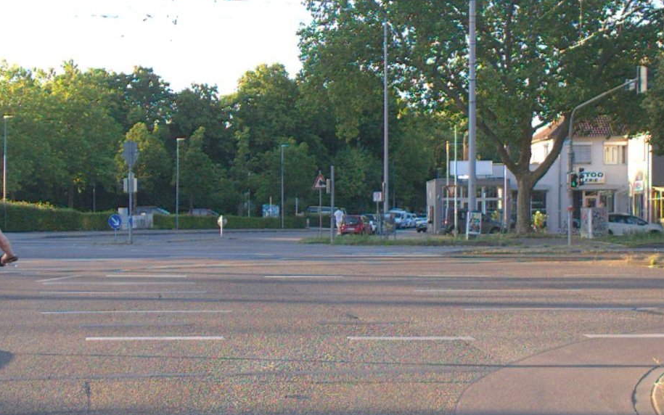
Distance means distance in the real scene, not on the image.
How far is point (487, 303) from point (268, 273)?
6371mm

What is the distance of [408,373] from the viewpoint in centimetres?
1118

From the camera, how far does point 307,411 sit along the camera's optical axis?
8.92 metres

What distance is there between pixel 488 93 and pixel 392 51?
16.1 feet

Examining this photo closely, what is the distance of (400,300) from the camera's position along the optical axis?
18.1 m

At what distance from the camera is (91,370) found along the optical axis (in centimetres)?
1064

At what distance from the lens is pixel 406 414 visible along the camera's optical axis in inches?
348

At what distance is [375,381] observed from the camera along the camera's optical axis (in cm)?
1061

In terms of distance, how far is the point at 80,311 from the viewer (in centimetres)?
1598

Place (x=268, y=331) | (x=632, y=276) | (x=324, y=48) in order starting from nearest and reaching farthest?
(x=268, y=331) < (x=632, y=276) < (x=324, y=48)

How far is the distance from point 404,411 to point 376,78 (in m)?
46.2

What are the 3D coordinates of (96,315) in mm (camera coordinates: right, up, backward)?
(-3153, -1381, -15583)

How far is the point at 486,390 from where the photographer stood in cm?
1002

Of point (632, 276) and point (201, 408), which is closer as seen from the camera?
point (201, 408)

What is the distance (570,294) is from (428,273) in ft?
14.2

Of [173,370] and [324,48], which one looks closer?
[173,370]

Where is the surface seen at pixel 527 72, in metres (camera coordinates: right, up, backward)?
(8.70, 5.69, -52.49)

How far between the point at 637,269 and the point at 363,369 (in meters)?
14.7

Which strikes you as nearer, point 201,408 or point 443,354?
point 201,408

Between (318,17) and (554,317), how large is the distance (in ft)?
145

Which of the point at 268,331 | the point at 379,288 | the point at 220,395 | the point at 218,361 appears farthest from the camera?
the point at 379,288

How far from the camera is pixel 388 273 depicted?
76.1 feet

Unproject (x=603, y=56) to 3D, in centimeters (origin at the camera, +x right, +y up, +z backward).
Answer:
(1380, 731, -6028)
